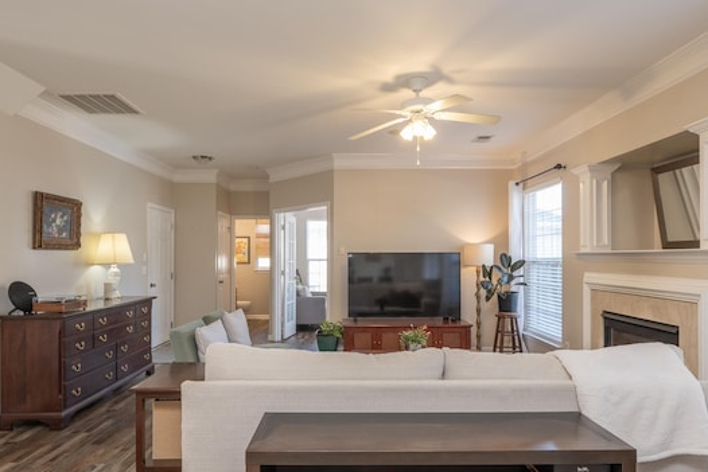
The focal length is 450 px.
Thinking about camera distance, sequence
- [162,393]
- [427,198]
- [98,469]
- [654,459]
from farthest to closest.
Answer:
[427,198] > [98,469] > [162,393] > [654,459]

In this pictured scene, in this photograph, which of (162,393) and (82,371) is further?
(82,371)

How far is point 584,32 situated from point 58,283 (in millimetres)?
4724

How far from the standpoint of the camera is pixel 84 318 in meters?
3.70

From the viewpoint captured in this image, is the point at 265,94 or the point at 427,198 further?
the point at 427,198

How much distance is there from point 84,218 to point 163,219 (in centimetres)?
191

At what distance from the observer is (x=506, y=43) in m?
2.94

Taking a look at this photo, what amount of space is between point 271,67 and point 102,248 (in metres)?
2.80

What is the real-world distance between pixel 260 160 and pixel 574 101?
3.93 metres

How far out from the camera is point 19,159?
377 cm

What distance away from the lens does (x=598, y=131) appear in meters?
4.11

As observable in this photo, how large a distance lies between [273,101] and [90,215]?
245 cm

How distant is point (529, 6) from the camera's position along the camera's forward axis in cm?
250

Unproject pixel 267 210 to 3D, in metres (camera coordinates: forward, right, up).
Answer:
(7.79, -1.50, 0.43)

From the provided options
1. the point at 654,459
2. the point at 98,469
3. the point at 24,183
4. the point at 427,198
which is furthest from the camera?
the point at 427,198

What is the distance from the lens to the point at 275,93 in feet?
12.4

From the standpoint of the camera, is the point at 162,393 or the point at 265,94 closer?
the point at 162,393

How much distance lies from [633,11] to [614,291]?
7.15ft

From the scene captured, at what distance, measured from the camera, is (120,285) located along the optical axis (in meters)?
5.33

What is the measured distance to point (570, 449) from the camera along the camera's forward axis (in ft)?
4.59

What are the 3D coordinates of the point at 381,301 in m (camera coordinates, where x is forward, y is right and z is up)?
(5.68, 0.35, -0.84)

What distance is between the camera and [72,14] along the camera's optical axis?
2.56 m

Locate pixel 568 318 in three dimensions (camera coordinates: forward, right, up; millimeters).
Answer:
(4588, 2203, -848)
